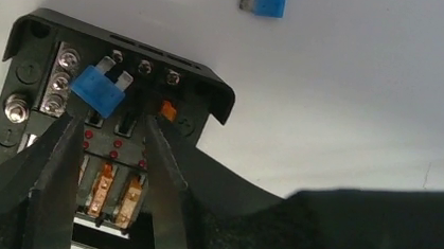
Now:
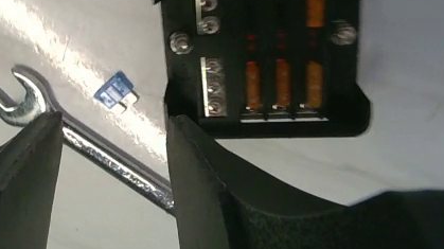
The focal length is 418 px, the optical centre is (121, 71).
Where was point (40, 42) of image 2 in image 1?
out of view
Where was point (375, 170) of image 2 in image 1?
hidden
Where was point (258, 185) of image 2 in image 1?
on the gripper
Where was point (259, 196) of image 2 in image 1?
on the gripper
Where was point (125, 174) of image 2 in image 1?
out of view
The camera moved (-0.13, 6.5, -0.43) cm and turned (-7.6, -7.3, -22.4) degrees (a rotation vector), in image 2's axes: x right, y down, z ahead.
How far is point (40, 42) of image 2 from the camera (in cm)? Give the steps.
Same point in image 1: out of view, so can't triangulate
Depth ≈ 23.1 cm
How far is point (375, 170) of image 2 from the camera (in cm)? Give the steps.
Same point in image 1: hidden, so can't triangulate
Depth ≈ 21.4 cm
